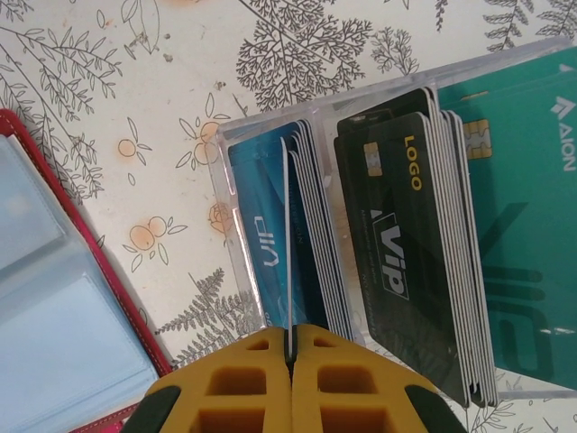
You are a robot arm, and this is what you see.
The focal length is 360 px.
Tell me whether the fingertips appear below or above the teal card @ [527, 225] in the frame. below
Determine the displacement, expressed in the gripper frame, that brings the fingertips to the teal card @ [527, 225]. right 6.7cm, up 2.6cm, forward 1.9cm
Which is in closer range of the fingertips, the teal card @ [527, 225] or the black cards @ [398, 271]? the black cards
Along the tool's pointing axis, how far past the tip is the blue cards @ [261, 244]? 5.4cm
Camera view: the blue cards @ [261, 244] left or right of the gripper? left
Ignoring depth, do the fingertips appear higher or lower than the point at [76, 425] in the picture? higher
